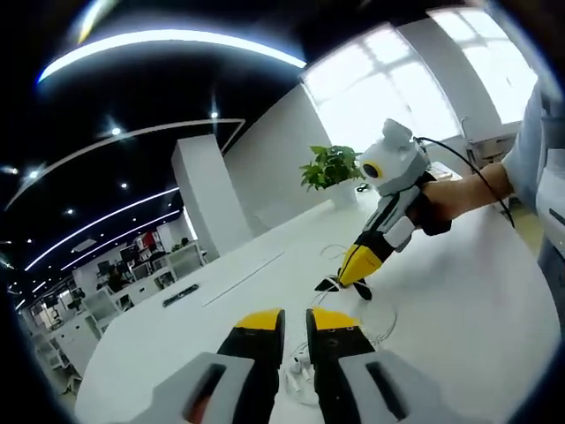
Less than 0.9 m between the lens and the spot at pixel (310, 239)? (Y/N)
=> Y
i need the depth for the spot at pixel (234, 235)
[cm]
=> It's 260.6 cm away.
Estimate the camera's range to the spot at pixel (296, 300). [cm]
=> 26.3 cm.
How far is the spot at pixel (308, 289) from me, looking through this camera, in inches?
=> Looks like 11.2 in.
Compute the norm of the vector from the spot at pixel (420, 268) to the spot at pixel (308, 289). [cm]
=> 17.3 cm or so.
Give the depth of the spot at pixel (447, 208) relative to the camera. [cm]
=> It's roughly 17.5 cm from the lens.
